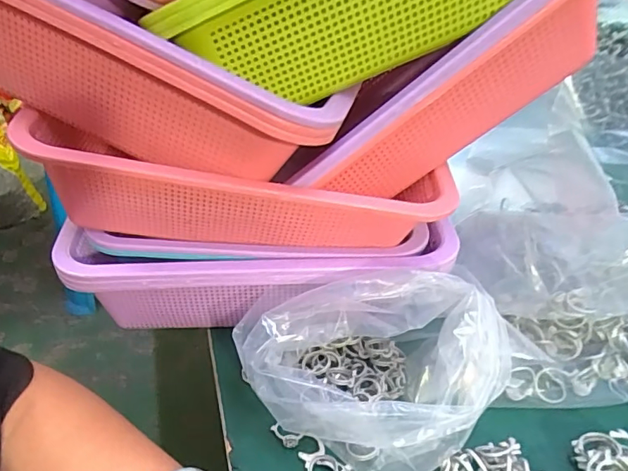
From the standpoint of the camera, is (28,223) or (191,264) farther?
(28,223)

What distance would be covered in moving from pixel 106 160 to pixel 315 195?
131mm

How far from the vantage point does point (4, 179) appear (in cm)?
161.6

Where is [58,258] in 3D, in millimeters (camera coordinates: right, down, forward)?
(-186, 16, 341)

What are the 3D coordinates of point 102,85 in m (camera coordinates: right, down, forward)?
(-0.126, -0.088, 0.292)

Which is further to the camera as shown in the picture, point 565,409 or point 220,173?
point 565,409

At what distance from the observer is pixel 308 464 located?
31.6cm

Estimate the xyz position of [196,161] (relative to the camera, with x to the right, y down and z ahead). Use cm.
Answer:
(-7.6, -4.6, 31.6)

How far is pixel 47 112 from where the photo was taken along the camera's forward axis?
1.041 feet

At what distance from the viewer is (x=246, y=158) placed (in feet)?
1.011

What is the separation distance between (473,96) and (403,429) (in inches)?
8.26

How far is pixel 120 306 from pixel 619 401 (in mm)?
376

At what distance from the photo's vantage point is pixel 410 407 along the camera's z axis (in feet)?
0.944

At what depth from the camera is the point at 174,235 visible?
14.16 inches

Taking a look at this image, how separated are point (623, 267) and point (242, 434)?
312 millimetres

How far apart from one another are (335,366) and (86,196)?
0.219 metres

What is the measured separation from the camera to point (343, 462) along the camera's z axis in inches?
12.49

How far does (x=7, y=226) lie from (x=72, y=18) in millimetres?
1723

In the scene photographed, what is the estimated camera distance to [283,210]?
34.6 centimetres

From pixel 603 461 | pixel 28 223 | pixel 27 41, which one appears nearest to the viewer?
pixel 27 41

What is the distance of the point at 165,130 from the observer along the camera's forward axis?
0.308 m

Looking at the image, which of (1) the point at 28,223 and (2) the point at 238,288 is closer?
(2) the point at 238,288

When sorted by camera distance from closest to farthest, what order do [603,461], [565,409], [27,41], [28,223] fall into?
[27,41] < [603,461] < [565,409] < [28,223]
